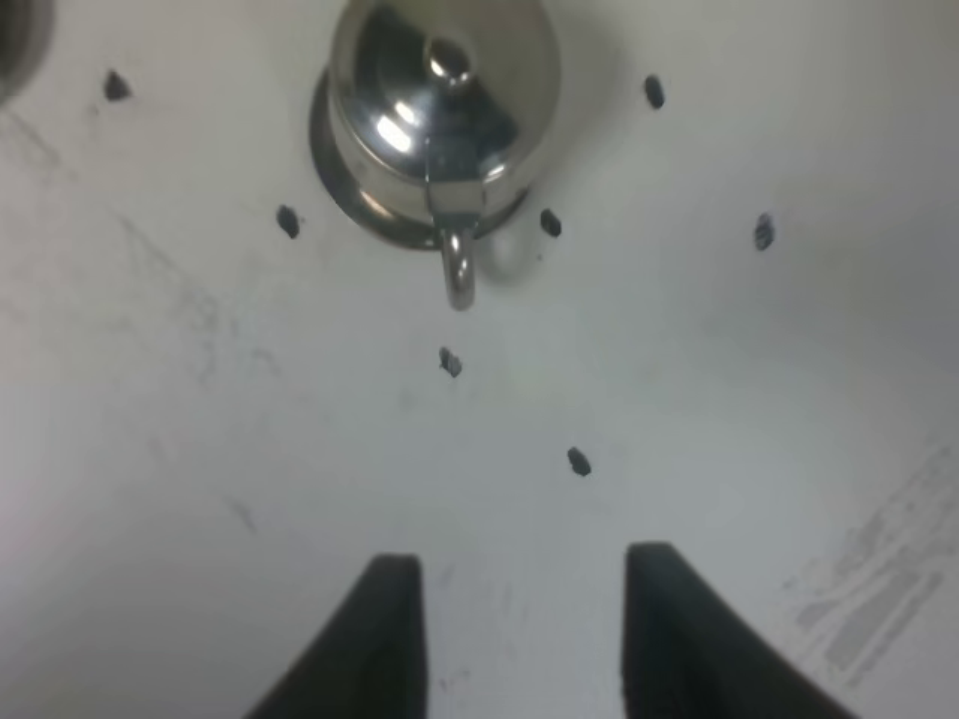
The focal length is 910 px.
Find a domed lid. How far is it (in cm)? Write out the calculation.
Pixel: (421, 68)
Edge pixels: (331, 89), (558, 89)
Span in the image = 558 - 331 = 227 px
True span ≈ 7.6 cm
Distance from the camera = focal length * true span / span in the image = 910 * 7.6 / 227 = 30.5 cm
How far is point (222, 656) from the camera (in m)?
0.373
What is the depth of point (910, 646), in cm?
41.4
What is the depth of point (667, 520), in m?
0.398
